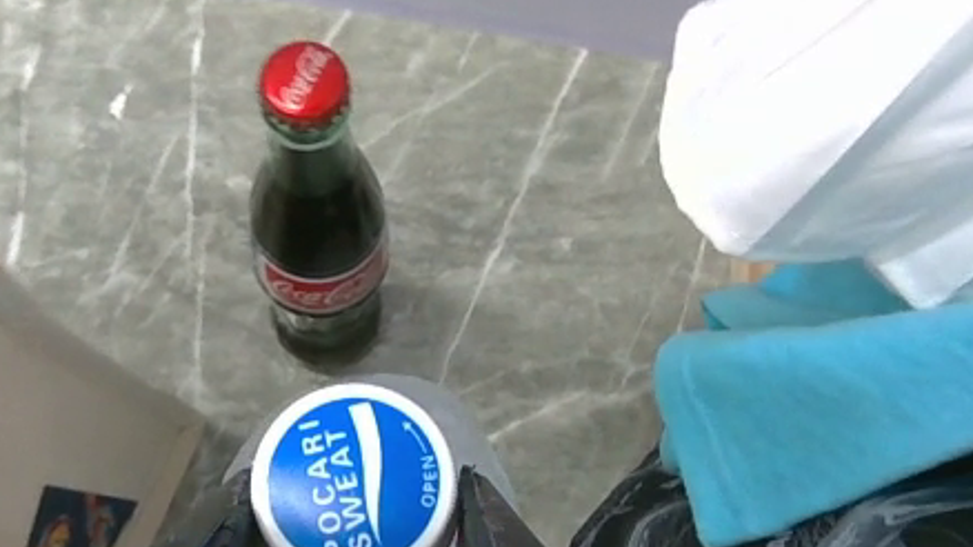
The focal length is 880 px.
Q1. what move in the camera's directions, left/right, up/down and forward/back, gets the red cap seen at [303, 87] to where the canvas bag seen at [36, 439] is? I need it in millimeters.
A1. 93 mm left; 106 mm down; 34 mm forward

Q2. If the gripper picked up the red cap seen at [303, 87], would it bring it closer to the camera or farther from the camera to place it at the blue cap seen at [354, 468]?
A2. closer

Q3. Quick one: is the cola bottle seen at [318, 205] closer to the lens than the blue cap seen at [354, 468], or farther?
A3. farther

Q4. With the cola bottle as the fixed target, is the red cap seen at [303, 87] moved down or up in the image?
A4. down

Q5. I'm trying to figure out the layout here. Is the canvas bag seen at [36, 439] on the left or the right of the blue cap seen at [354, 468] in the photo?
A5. left

